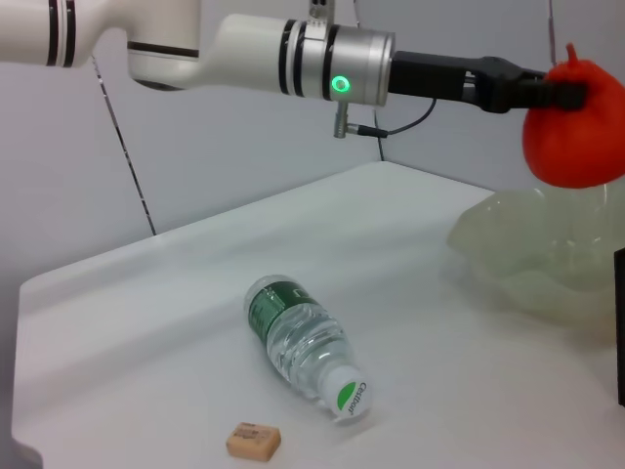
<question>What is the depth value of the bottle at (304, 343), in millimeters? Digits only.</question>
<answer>443</answer>
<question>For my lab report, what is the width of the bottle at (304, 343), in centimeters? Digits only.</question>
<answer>6.0</answer>
